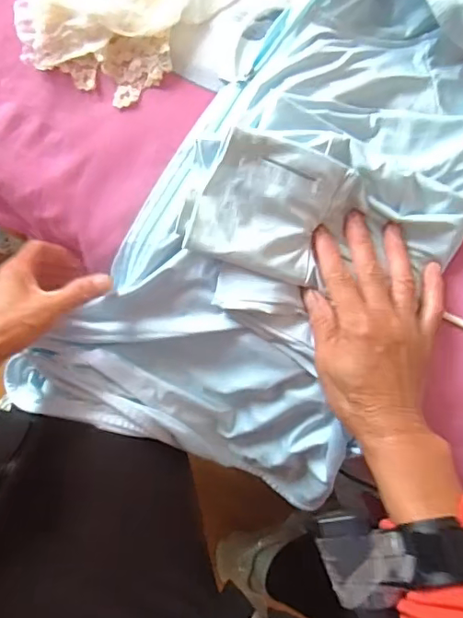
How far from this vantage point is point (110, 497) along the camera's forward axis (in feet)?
1.433

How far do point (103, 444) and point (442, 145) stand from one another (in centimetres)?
36.2

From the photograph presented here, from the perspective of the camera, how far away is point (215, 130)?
1.322ft

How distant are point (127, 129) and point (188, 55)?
73 millimetres

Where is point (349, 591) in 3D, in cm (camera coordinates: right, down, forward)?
(7.1, 17.4, 34.0)

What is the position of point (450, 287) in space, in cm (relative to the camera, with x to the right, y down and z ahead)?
(17.3, -1.7, 44.9)

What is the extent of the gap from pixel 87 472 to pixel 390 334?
266 mm

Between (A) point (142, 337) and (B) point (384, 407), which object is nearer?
(B) point (384, 407)

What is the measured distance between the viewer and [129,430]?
1.456 feet

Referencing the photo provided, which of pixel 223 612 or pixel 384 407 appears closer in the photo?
pixel 384 407

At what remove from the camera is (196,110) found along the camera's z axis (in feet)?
1.332

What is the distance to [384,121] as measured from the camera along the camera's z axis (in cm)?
42.0

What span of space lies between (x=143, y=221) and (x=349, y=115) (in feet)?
0.577

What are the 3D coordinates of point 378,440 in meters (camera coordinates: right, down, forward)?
(0.096, 0.087, 0.368)

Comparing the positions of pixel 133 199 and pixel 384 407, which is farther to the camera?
pixel 133 199

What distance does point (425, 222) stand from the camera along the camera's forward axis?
41.9 cm

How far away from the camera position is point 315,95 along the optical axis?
404 mm

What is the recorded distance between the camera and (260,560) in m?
0.836

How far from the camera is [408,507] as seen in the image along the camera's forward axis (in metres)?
0.352

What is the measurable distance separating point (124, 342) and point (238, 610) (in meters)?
0.241

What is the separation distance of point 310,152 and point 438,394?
0.718 feet
